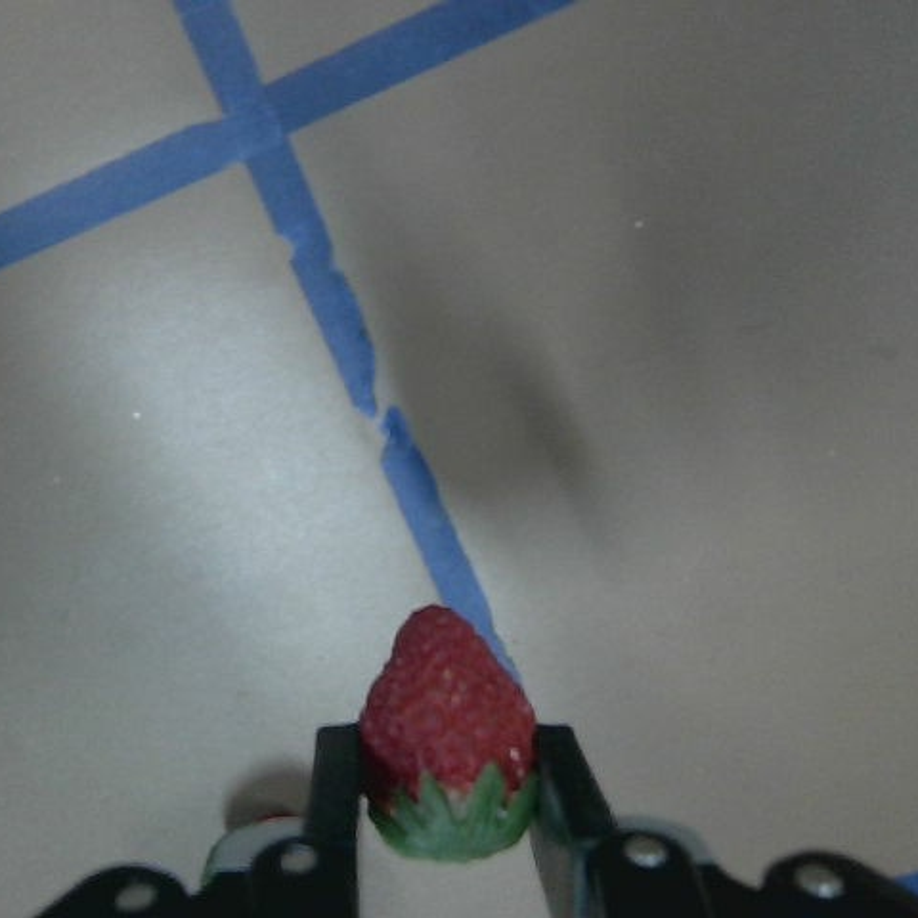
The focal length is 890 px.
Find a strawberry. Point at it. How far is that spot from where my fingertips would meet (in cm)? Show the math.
Where the fingertips would meet: at (445, 781), depth ≈ 16.0 cm
Strawberry: at (448, 718), depth ≈ 13.7 cm
Ahead = object depth − fingertip depth = 13.7 − 16.0 = -2.3 cm
Right of the fingertips ≈ -0.1 cm
Down from the fingertips ≈ -1.8 cm
Total distance = √(ahead² + right² + down²) = √((-2.3)² + (-0.1)² + (-1.8)²) = 2.9 cm
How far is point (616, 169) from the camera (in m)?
0.174
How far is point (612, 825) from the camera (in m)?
0.122
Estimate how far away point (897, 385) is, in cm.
18.7
